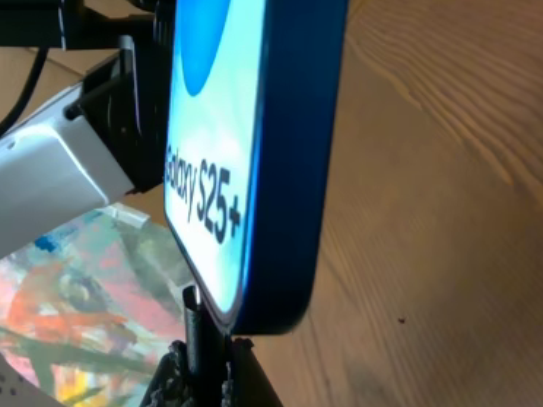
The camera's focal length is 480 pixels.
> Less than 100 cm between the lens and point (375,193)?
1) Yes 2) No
1)
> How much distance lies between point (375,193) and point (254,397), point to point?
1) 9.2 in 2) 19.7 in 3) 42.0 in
2)
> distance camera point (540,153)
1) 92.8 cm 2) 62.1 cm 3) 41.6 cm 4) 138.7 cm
3)
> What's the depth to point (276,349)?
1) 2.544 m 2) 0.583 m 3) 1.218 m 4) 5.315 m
2)
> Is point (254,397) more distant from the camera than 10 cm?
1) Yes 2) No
2)
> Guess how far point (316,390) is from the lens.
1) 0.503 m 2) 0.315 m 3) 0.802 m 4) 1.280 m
1)
